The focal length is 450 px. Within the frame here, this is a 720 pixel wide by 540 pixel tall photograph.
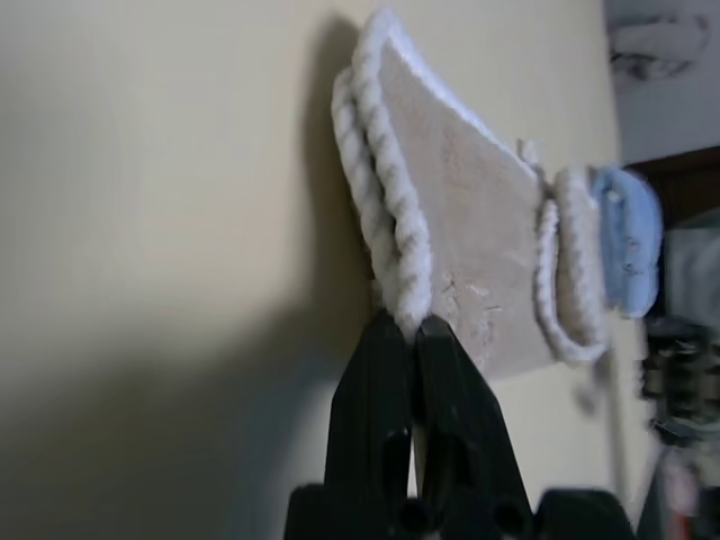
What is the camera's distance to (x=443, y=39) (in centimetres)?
22.7

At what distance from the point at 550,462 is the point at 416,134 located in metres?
0.246

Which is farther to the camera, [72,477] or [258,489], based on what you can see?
[258,489]

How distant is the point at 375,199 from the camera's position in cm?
12.4

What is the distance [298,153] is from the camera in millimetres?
133

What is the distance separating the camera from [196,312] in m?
0.102

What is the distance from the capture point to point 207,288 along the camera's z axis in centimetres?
10.5

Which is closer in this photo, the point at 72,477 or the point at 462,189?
the point at 72,477

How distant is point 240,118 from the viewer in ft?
0.385

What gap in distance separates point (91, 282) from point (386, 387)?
6.1 cm

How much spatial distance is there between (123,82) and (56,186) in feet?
0.092

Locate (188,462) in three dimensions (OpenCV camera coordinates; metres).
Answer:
(-0.038, 0.041, 0.097)

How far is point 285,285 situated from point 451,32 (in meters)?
0.188

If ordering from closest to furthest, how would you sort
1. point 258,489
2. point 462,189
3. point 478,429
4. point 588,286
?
point 478,429
point 258,489
point 462,189
point 588,286

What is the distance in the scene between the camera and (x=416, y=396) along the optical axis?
0.094 metres

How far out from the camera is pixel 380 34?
0.140 m

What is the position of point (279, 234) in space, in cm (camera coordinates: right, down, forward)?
(-2.3, -1.2, 12.5)

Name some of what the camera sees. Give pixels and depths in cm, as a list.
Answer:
- white edging [404, 251]: 11.6 cm
